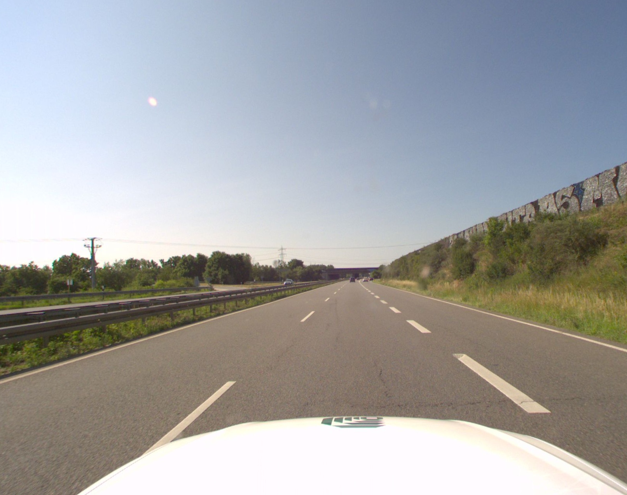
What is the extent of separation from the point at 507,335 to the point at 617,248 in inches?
423

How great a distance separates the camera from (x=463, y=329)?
10.4 meters

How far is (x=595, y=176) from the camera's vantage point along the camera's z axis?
22014mm

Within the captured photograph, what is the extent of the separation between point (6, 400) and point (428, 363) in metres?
6.23

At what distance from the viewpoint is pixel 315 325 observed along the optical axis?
12.3 meters

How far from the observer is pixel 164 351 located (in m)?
8.59

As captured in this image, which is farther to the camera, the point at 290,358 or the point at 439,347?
the point at 439,347

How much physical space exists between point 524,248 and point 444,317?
16170 millimetres

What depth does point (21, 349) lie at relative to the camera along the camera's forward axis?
908cm

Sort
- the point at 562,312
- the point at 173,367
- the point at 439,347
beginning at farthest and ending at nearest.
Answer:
the point at 562,312 → the point at 439,347 → the point at 173,367

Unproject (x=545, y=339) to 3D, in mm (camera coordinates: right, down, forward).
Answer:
(5501, 2137, 8301)

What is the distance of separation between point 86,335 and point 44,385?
452cm

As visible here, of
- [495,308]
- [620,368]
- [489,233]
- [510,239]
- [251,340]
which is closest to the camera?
[620,368]

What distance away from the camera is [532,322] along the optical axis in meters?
11.4

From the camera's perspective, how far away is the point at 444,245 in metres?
51.1

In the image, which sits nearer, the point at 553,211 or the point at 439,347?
the point at 439,347

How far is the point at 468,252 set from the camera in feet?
114

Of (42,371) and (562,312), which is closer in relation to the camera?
(42,371)

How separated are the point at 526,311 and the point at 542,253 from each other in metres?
8.46

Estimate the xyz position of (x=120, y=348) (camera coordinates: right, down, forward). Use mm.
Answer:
(-4543, 2404, 9337)

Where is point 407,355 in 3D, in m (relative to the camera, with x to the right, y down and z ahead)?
(1.84, 2.07, 7.03)

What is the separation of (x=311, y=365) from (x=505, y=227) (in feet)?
91.1

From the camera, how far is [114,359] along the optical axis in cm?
800
